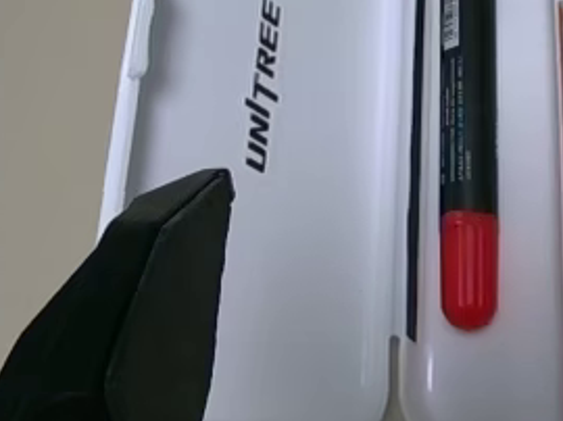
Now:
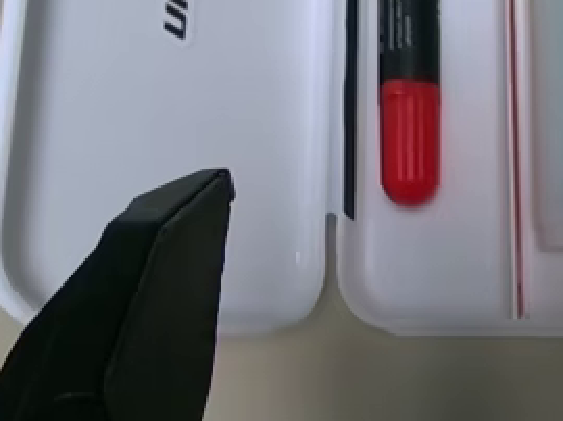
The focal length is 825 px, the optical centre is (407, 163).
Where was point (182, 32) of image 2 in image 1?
[262, 166]
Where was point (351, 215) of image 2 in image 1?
[413, 338]
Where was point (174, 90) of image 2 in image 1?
[253, 221]
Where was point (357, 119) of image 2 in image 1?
[419, 246]
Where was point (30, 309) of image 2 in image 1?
out of view
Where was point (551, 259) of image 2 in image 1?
out of view
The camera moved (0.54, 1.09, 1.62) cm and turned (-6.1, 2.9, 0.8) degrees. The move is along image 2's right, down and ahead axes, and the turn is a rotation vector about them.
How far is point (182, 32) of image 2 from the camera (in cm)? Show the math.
Match in image 1: (262, 166)
Lens distortion: small
Corrected for the turn = (262, 166) rotated by (6.1, -2.9, -0.8) degrees = (217, 80)
Shift in y = 80 - 32 = 48 px
Pixels from centre = 80 - 163 = -83 px
Depth = (focal length * move down - pixels from centre * move ahead) / shift = (825 * 1.09 - (-83) * 1.62) / 48 = (899.25 - (-134.46)) / 48 = 1033.71 / 48 = 21.5 cm
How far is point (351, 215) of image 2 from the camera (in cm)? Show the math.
Match in image 1: (413, 338)
Lens distortion: small
Corrected for the turn = (413, 338) rotated by (6.1, -2.9, -0.8) degrees = (373, 248)
Shift in y = 248 - 215 = 33 px
Pixels from centre = 248 - 163 = 85 px
Depth = (focal length * move down - pixels from centre * move ahead) / shift = (825 * 1.09 - 85 * 1.62) / 33 = (899.25 - 137.7) / 33 = 761.55 / 33 = 23.1 cm
